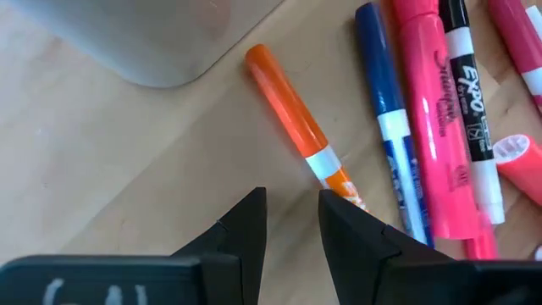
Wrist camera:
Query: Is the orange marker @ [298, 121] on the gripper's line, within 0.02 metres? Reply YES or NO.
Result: NO
